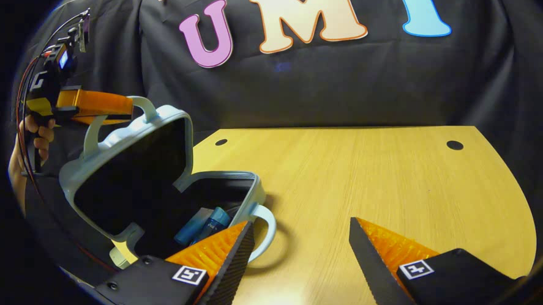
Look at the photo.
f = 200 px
Q: What's the camera depth reading for the bare wooden table at pixel (x=372, y=178) in cm? Number only.
A: 43.7
Q: What's the camera depth reading for the surface at (x=302, y=228) in cm? Number only.
A: 37.1
Q: What's the camera depth reading for the surface at (x=437, y=40) in cm? Number only.
A: 37.1
Q: What's the camera depth reading for the surface at (x=212, y=7) in cm? Number only.
A: 57.0
Q: What's the camera depth reading for the surface at (x=244, y=151) in cm? Number only.
A: 72.0
Q: What's the camera depth reading for the surface at (x=344, y=236) in cm? Number only.
A: 32.4
